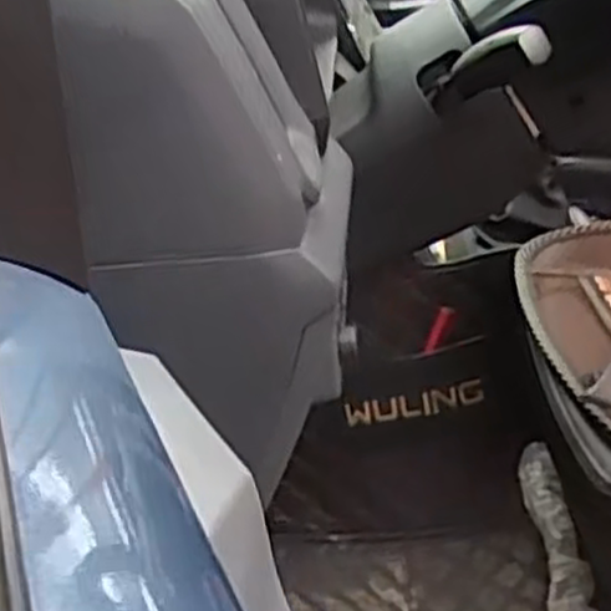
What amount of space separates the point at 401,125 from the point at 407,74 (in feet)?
0.13

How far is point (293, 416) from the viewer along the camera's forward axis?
58.7 centimetres

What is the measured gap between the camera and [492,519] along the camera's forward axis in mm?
1120

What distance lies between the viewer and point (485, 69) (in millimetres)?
596

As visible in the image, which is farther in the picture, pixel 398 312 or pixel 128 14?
pixel 398 312

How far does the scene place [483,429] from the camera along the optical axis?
1099 mm

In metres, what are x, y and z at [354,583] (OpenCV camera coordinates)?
(0.054, 0.315, 1.106)

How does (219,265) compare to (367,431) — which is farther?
(367,431)

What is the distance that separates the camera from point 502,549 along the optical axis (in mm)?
1100

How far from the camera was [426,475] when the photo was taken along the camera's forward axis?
1116 millimetres

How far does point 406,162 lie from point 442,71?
0.234 feet

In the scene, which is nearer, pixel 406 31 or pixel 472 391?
pixel 406 31

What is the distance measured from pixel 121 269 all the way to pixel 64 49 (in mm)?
119

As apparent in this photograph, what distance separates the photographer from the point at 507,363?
1.09 m

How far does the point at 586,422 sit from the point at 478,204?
0.616 feet

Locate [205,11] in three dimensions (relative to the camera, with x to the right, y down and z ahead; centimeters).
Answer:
(-5.0, -14.7, 47.3)

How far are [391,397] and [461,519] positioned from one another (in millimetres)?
164

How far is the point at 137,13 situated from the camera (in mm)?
452

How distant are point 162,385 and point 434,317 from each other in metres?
0.78

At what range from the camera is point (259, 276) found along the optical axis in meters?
0.52

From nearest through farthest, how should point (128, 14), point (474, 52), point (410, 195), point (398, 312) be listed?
1. point (128, 14)
2. point (474, 52)
3. point (410, 195)
4. point (398, 312)

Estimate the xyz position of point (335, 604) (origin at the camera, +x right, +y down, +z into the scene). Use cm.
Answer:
(3.2, 33.0, 107.9)

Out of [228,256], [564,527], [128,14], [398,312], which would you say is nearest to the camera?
[128,14]
